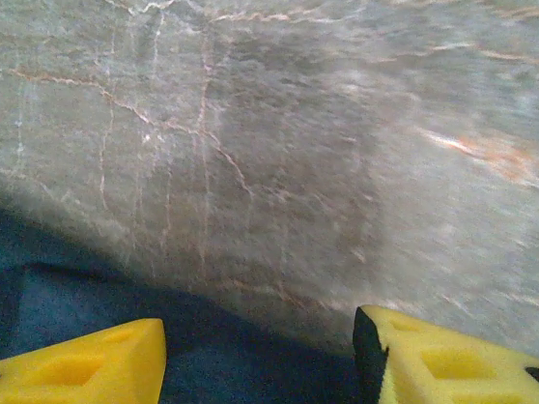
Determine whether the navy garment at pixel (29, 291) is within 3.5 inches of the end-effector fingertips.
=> Yep
